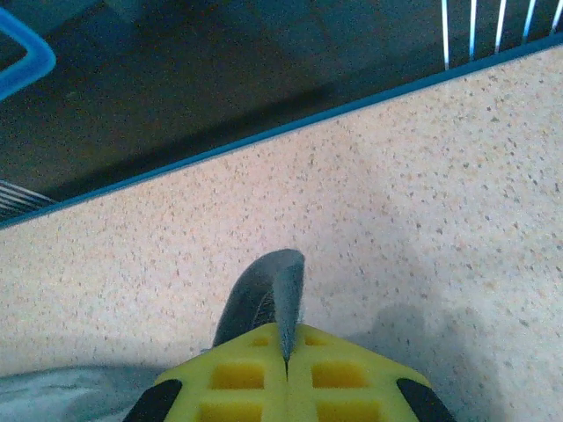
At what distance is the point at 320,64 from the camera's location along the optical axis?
276 millimetres

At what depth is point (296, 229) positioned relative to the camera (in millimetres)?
291

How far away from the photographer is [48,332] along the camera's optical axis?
15.23 inches

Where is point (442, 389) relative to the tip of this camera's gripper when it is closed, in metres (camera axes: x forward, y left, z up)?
(0.120, -0.098, -0.075)

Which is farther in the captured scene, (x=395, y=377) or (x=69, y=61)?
(x=69, y=61)

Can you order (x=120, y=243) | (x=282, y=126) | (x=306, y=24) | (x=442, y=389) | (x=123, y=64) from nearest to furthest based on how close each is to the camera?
(x=442, y=389)
(x=306, y=24)
(x=123, y=64)
(x=282, y=126)
(x=120, y=243)

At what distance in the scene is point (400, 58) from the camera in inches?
10.77

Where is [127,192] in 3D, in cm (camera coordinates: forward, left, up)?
(40.0, 18.2, 2.6)

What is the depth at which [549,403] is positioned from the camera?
19.0 centimetres

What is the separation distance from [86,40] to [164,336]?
24.9cm

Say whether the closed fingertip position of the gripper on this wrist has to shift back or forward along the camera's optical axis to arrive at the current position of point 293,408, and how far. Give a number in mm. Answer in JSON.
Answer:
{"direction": "back", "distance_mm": 37}

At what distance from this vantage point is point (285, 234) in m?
0.29

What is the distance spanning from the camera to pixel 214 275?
0.31 m

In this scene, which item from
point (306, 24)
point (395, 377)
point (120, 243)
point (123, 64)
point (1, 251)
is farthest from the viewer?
point (1, 251)

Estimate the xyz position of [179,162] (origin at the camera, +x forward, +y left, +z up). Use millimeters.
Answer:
(388, 117, 59)

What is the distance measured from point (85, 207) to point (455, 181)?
41.1 centimetres

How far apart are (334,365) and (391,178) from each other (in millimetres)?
219

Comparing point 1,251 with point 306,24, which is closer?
point 306,24

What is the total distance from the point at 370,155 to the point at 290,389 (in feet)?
0.81

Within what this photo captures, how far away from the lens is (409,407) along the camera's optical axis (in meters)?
0.06

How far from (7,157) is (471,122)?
457 millimetres

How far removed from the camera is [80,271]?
395 mm

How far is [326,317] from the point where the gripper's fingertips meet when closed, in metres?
0.17

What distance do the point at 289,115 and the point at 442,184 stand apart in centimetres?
15.5

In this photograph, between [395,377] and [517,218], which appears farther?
[517,218]

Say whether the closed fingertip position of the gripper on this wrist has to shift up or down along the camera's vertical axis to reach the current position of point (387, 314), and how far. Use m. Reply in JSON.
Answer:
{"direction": "down", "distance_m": 0.035}

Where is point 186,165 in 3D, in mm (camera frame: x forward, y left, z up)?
(377, 105, 54)
